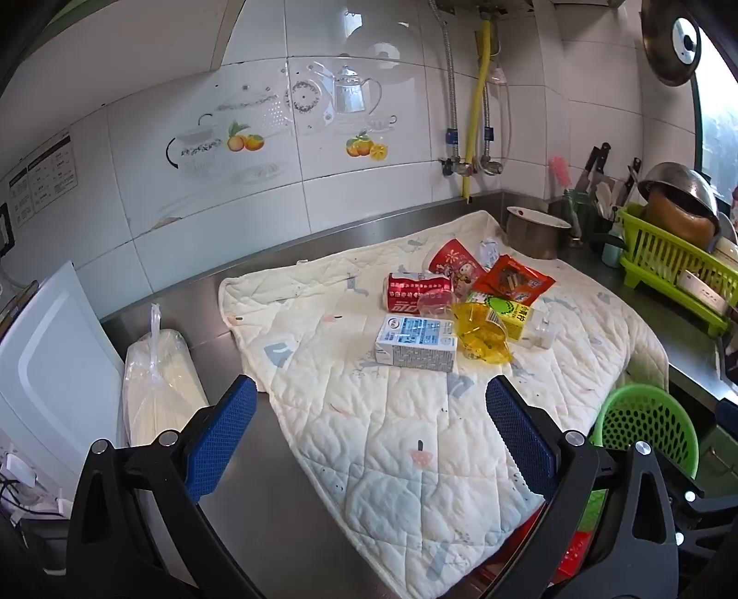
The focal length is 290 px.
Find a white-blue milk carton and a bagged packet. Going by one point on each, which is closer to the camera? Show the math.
White-blue milk carton: pixel (415, 343), depth ≈ 36.2 cm
Bagged packet: pixel (156, 382), depth ≈ 28.6 cm
Depths: 28.6 < 36.2
Answer: bagged packet
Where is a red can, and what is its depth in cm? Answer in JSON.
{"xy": [417, 287], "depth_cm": 45.0}
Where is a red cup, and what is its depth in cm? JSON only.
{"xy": [454, 260], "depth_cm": 46.9}
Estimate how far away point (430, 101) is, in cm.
54.2
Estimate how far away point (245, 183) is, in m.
0.423
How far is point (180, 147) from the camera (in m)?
0.328
